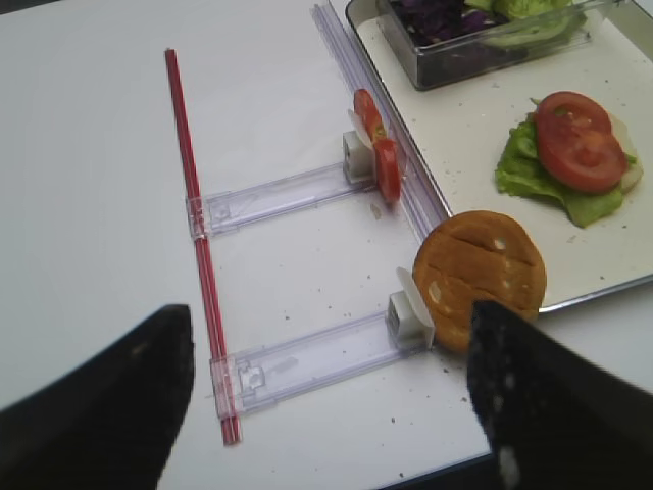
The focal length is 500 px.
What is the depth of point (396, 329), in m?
0.320
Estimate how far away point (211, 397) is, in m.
0.327
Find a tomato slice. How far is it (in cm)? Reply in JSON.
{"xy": [579, 150], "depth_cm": 36.2}
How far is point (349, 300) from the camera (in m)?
0.355
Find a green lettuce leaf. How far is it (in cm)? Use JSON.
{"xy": [520, 174], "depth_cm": 38.2}
